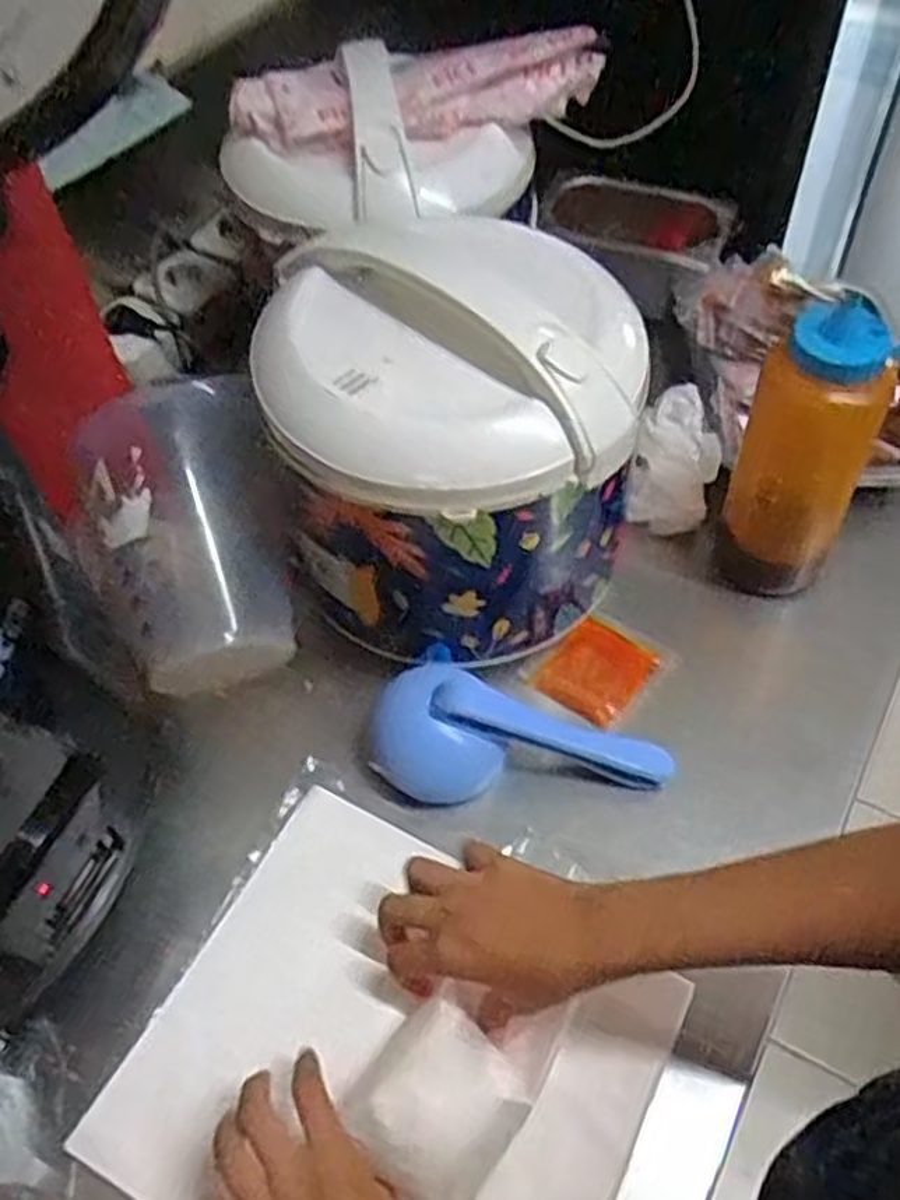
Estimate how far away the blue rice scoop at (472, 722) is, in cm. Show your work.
Edge pixels: (391, 680), (660, 787)
True size ≈ 19.1 cm
Apparent size = √((660 - 391)² + (787 - 680)²) = 289 px
Focal length ≈ 960 px
Depth = focal length × true size / apparent size = 960 × 19.1 / 289 = 63.4 cm
